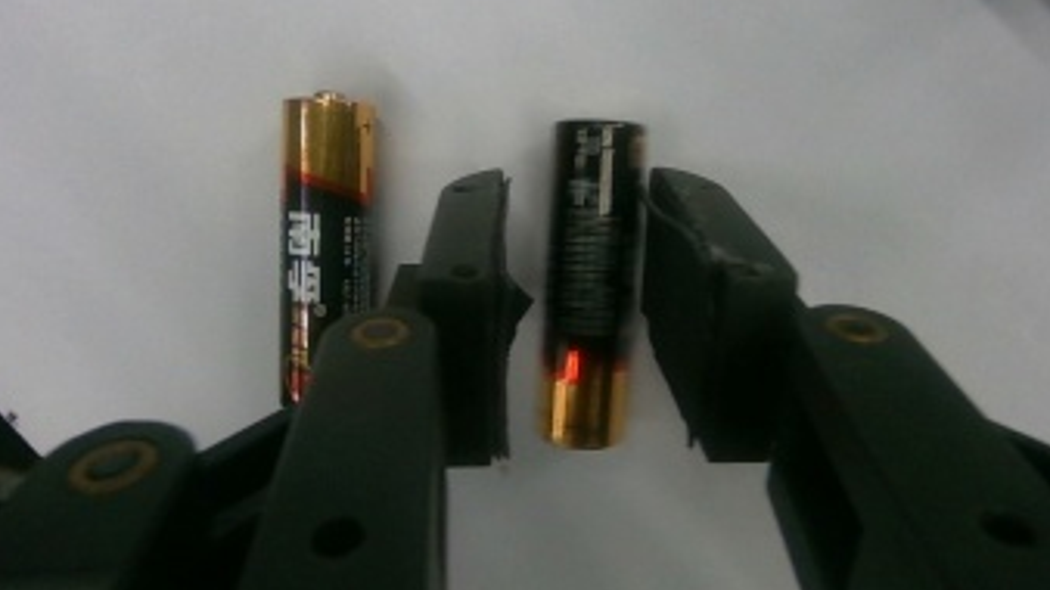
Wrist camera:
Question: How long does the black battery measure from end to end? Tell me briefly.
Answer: 50 mm.

